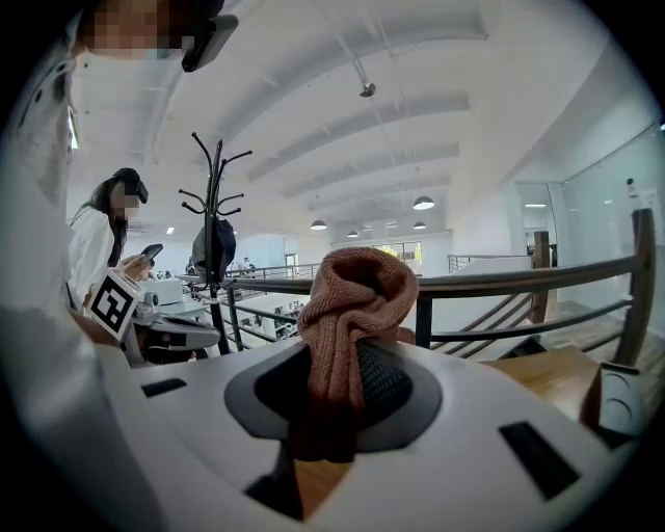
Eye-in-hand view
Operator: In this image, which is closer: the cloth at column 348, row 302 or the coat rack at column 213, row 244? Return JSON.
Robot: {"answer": "cloth"}
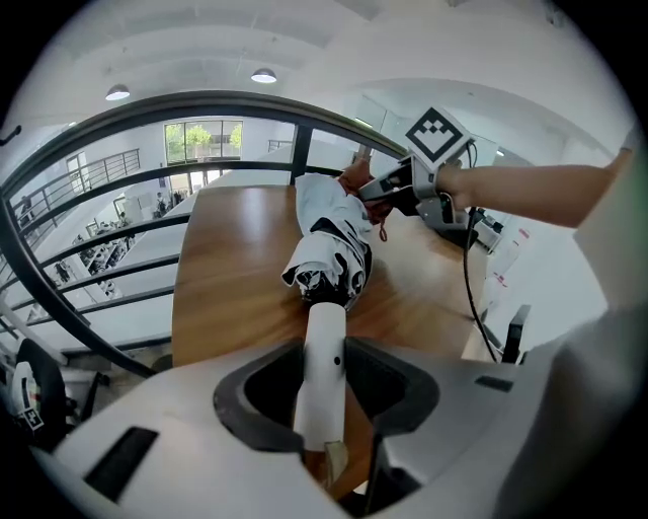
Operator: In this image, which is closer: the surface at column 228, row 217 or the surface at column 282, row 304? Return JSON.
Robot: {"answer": "surface at column 282, row 304"}
